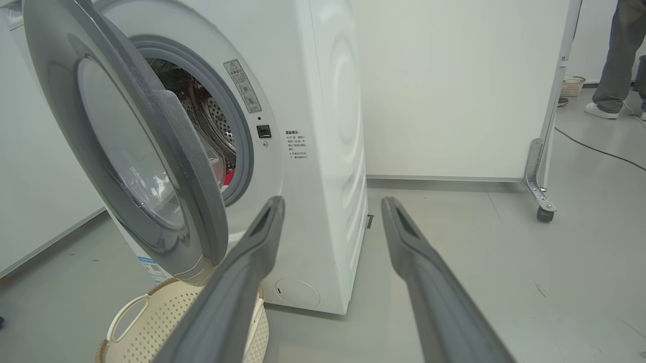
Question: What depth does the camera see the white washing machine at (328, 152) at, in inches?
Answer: ~16.3 inches

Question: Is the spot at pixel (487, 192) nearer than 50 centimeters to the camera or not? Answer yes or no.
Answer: no

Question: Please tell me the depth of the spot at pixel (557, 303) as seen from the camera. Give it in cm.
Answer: ~56.6 centimeters

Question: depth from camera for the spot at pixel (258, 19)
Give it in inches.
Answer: ~12.0 inches

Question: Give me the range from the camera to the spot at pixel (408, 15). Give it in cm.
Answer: ~73.3 centimeters

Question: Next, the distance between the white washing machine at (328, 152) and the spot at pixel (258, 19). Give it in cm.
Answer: ~20.1 centimeters

